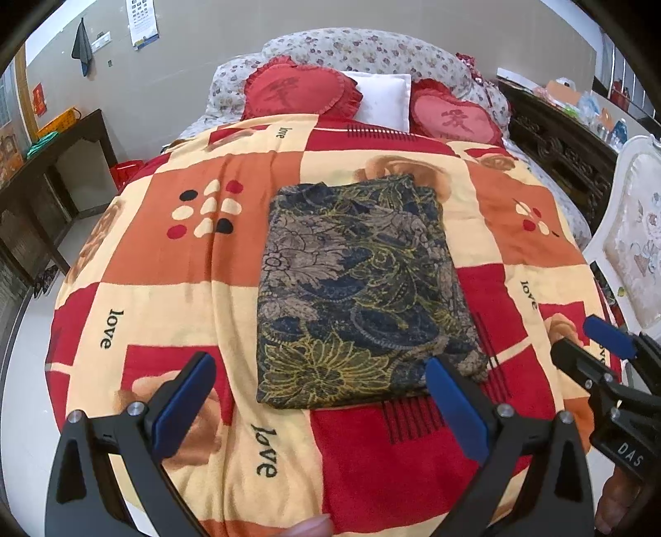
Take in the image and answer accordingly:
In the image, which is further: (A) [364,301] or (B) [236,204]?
(B) [236,204]

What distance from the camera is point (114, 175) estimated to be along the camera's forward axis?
3.872 ft

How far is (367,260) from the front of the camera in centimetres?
27.1

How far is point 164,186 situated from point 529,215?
27.63 inches

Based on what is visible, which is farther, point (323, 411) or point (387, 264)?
point (387, 264)

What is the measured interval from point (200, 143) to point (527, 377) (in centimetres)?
73.5

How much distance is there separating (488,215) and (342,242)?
27.1 centimetres

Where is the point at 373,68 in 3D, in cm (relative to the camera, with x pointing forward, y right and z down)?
(69.9, 20.7, -82.1)

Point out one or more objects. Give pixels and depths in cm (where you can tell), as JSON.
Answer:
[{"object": "white chair", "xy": [636, 247]}, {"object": "dark wooden side table", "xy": [49, 165]}, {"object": "patchwork blanket", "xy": [165, 256], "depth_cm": 30.2}, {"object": "white pillow", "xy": [383, 98], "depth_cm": 68.6}, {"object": "folded garment", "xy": [355, 289], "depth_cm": 24.7}]

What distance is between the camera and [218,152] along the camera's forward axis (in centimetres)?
41.4

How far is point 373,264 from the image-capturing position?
26.1 centimetres

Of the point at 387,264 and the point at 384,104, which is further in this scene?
the point at 384,104

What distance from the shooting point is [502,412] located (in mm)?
61

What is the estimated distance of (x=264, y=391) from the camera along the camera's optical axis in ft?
0.666

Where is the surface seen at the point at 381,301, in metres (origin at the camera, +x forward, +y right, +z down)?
(0.235, 0.058, 0.019)

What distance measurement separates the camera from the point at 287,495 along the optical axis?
153mm

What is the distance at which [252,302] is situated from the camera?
277 millimetres

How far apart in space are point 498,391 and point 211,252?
0.384 m
